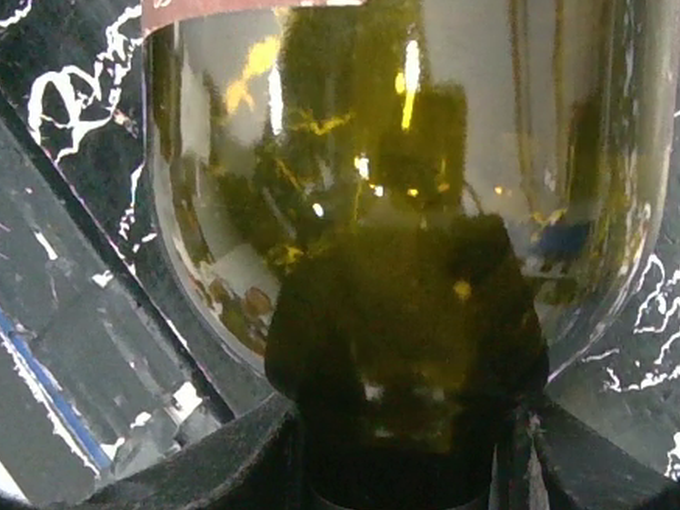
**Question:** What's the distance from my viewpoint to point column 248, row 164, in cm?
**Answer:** ~8.3 cm

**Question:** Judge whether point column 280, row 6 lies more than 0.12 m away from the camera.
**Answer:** No

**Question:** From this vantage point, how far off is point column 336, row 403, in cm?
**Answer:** ~9.1 cm

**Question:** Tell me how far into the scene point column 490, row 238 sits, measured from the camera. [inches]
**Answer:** ~3.0 in

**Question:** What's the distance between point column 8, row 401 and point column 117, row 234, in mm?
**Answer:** ~108 mm

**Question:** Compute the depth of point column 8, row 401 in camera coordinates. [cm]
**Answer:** ~30.5 cm

